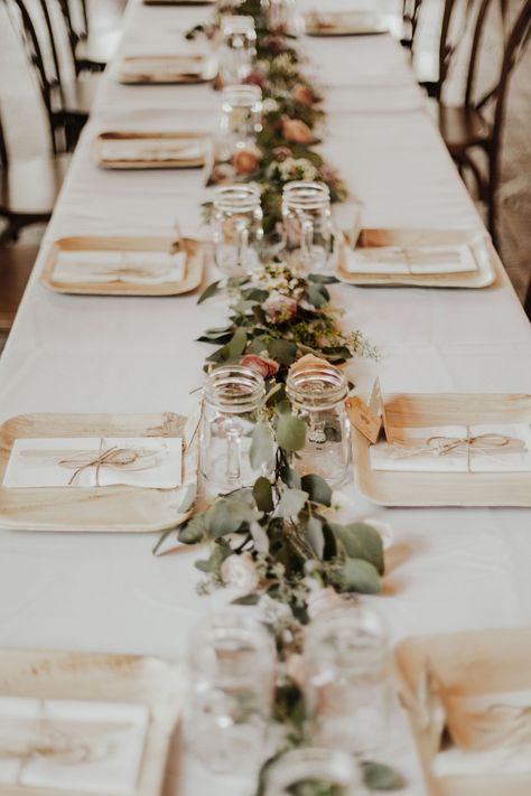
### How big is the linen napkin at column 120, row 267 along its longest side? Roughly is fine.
0.2m

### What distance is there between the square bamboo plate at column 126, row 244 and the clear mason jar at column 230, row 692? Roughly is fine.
1.0m

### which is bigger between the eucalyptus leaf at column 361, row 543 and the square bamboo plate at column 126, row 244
the square bamboo plate

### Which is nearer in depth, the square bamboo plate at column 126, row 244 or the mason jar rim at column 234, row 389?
the mason jar rim

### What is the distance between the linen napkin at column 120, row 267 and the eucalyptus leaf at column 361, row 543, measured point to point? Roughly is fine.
0.8m

